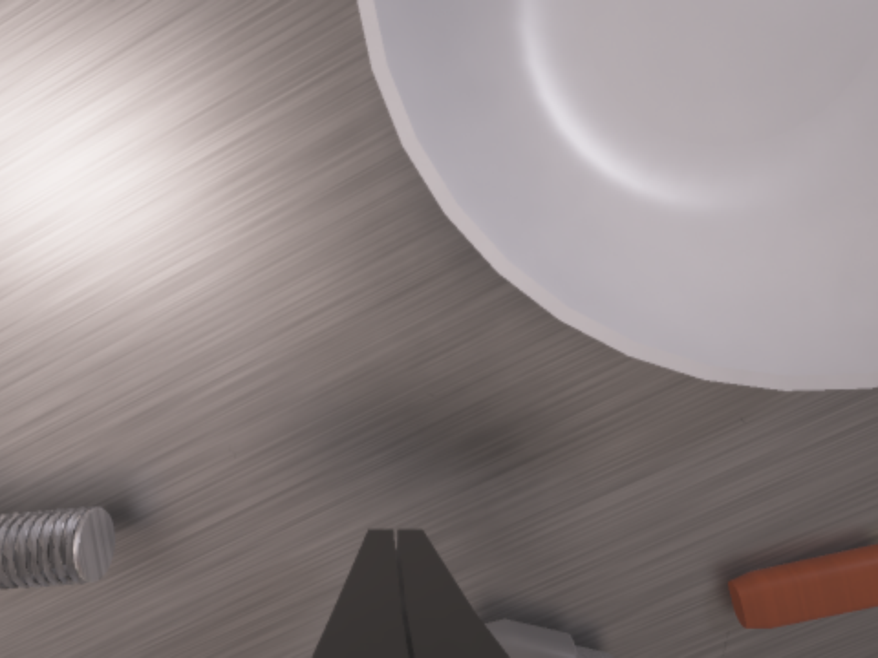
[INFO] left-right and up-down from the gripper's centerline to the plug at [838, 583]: 11.6 centimeters right; 1.9 centimeters down.
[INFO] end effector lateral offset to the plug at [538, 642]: 4.0 centimeters right.
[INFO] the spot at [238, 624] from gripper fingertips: 6.8 centimeters.
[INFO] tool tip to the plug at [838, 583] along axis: 0.7 centimeters.
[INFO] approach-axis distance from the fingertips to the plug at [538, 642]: 0.7 centimeters.
